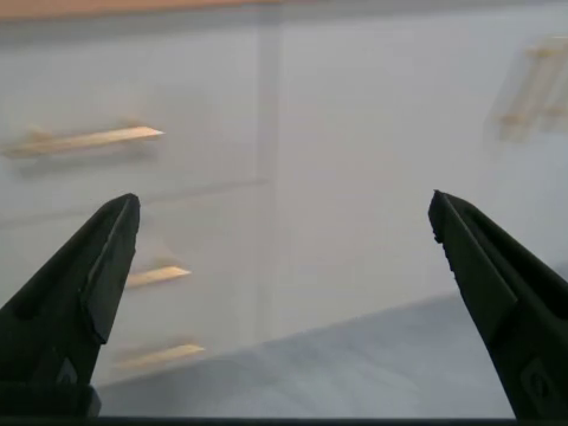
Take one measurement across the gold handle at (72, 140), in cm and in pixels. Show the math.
True span ≈ 14.6 cm
Endpoints: (1, 150), (153, 129)
Span in pixels = √((153 - 1)² + (150 - 129)²) = 153 px
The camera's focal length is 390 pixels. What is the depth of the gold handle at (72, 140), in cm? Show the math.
Depth = focal length × true span / span in pixels = 390 × 14.6 / 153 = 37.2 cm
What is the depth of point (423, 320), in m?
0.981
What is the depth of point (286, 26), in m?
0.370
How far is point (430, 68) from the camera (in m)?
0.452
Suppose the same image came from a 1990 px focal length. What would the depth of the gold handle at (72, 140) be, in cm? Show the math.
Depth = focal length × true span / span in pixels = 1990 × 14.6 / 153 = 189.9 cm
